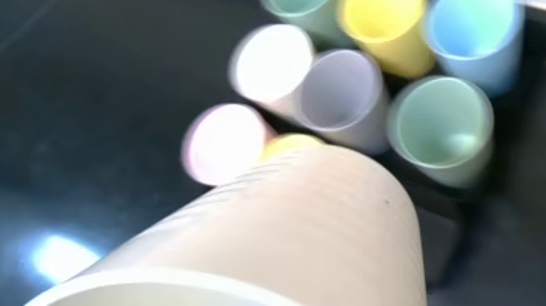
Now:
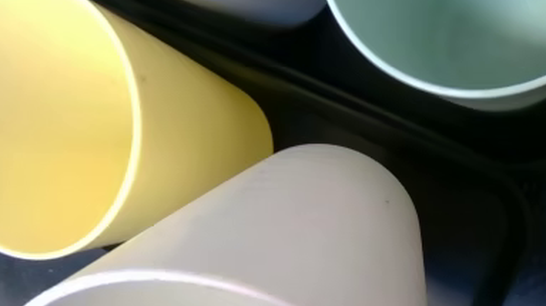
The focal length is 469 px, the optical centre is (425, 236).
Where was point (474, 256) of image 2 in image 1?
[440, 252]
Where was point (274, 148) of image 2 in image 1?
hidden
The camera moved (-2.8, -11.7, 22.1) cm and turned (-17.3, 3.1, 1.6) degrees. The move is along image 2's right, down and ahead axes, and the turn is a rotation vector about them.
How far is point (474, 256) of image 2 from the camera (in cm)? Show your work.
Same point in image 1: (440, 252)
Lens distortion: small
With the camera's turn undone = (440, 252) rotated by (17.3, -3.1, -1.6) degrees = (413, 107)
Shift in y = 107 − 256 = -149 px
Pixels from centre = 107 − 236 = -129 px
Depth = (focal length × move down − pixels from centre × move ahead) / shift = (469 × (-11.7) − (-129) × 22.1) / (-149) = (-5487.3 − (-2850.9)) / (-149) = -2636.4 / (-149) = 17.7 cm
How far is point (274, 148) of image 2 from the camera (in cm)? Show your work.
Same point in image 1: hidden, so can't triangulate
Depth by eye ≈ 18.8 cm
